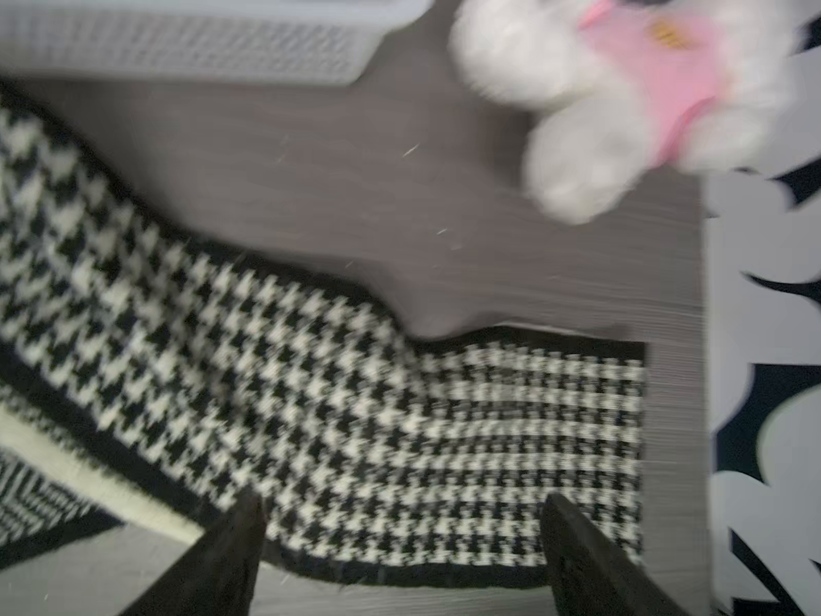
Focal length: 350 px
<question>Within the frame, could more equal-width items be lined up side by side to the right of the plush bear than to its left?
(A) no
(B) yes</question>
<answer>(A) no</answer>
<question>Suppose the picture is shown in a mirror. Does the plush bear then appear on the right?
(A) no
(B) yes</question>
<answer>(A) no</answer>
